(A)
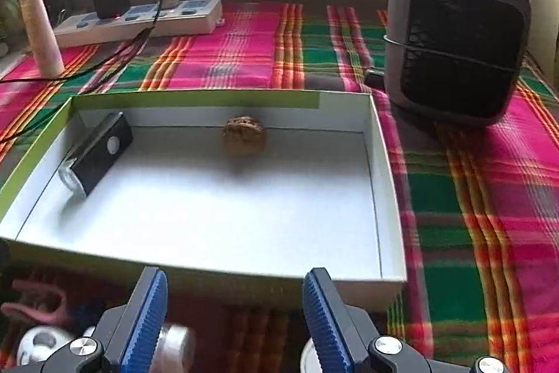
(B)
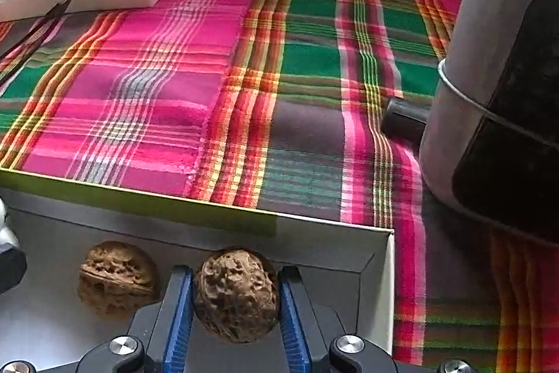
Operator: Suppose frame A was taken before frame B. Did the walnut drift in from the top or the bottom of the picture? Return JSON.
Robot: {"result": "the top"}
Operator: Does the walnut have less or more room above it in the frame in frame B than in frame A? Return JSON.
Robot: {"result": "more"}
